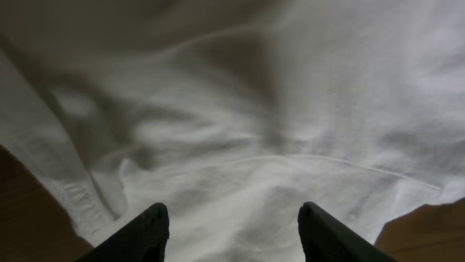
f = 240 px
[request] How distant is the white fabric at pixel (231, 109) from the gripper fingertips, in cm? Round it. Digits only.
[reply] 4
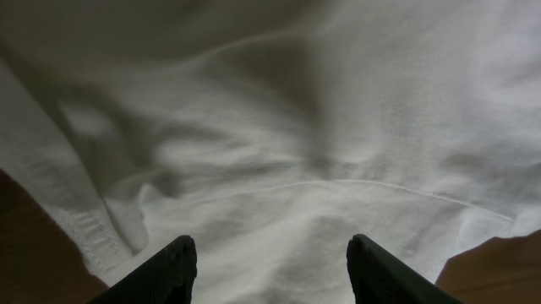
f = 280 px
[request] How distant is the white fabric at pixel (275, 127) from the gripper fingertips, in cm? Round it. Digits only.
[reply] 4
